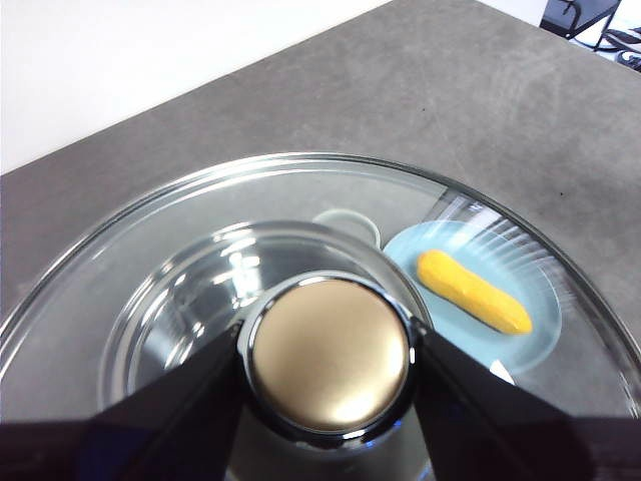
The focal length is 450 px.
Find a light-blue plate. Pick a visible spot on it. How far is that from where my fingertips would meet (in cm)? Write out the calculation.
Where the fingertips would meet: at (327, 332), depth ≈ 13.3 cm
Light-blue plate: at (486, 253), depth ≈ 54.5 cm
Forward = object depth - fingertip depth = 54.5 - 13.3 = 41.2 cm
Right of the fingertips ≈ 19.0 cm
Down from the fingertips ≈ -1.3 cm
Distance = √(forward² + right² + down²) = √(41.2² + 19.0² + (-1.3)²) = 45.4 cm
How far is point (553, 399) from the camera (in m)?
0.444
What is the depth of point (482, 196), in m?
0.197
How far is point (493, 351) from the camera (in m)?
0.470
